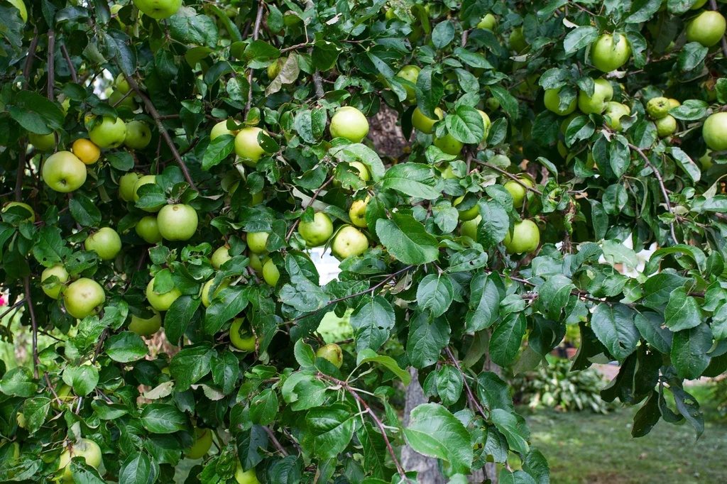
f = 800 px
Teleop here, how wide is the green apple located at (64, 172) so I can set the jaws in centimetres? Digits only. 6.8
Is the green leaf located at (440, 436)'s width bigger than 3 cm? (Y/N) Y
Sanity check: how long is the green leaf located at (440, 436) really in centimetres? Digits only. 8.8
Compare the depth of the twig located at (351, 296) and the green leaf located at (440, 436). Which is farther? twig
Can I get the width of the thick branch located at (161, 129) in centimetres? Digits only. 0.8
